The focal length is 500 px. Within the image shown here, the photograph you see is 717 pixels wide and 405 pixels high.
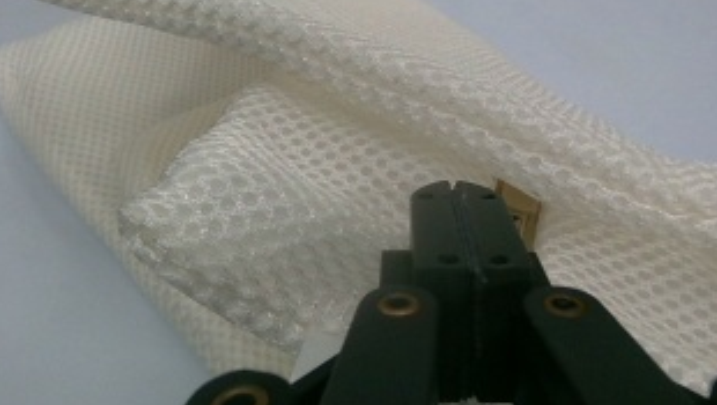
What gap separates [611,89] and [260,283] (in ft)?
0.89

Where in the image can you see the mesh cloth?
(378, 65)

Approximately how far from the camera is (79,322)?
0.710ft

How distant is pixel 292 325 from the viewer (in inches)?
4.81

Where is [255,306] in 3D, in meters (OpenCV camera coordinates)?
(-0.024, 0.025, 0.122)

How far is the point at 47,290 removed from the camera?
8.69 inches

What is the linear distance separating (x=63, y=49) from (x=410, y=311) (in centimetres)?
25.8

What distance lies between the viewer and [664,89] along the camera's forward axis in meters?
0.31

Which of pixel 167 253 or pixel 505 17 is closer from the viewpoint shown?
pixel 167 253

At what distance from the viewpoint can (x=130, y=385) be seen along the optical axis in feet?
0.68

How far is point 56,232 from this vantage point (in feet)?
0.76

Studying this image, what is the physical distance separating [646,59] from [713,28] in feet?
0.24

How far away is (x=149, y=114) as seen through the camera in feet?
0.80

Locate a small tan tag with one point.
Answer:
[516, 214]

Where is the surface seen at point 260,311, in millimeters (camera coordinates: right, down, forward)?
(-23, 26, 122)

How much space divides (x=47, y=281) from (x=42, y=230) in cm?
2.4

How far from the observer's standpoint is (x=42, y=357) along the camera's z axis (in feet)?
0.69

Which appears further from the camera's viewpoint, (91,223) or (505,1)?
(505,1)

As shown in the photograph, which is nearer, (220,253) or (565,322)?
(565,322)
